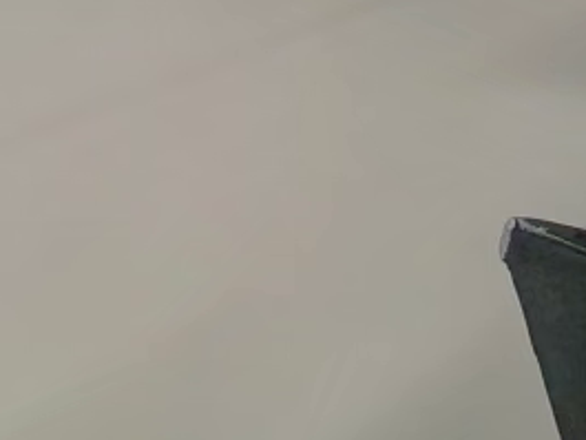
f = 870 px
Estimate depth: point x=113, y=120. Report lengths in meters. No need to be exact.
Approximately 0.25 meters.

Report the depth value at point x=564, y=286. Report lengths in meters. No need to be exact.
Approximately 0.09 meters.

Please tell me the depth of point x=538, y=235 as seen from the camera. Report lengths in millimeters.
Approximately 99 millimeters.

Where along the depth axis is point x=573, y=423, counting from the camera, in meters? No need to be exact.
Approximately 0.09 meters.

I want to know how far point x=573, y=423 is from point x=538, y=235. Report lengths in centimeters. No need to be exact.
Approximately 2 centimeters.

